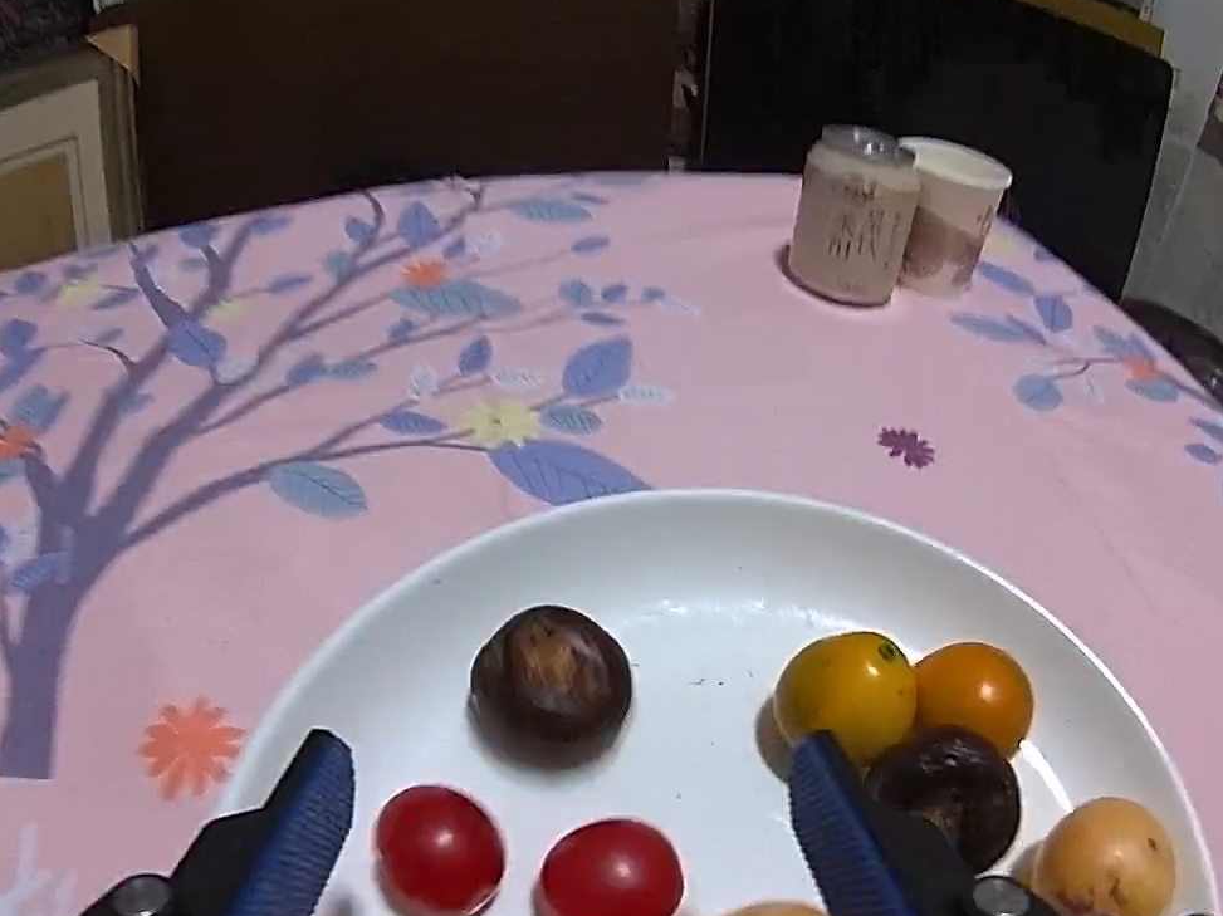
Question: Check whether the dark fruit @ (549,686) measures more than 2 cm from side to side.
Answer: Yes.

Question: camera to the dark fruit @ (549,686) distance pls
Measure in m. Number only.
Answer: 0.190

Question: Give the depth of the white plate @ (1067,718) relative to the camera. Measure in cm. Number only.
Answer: 19.4

